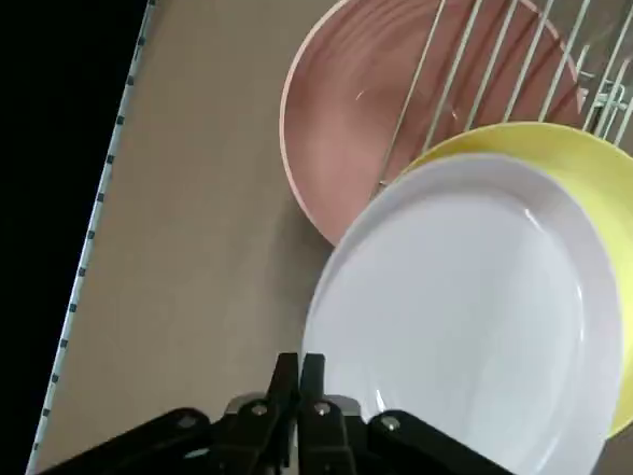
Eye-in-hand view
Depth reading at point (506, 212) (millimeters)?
175 mm
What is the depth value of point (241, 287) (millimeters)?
416 mm
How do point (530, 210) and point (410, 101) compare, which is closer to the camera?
Point (530, 210)
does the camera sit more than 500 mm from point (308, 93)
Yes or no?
No
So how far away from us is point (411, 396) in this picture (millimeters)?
171 mm
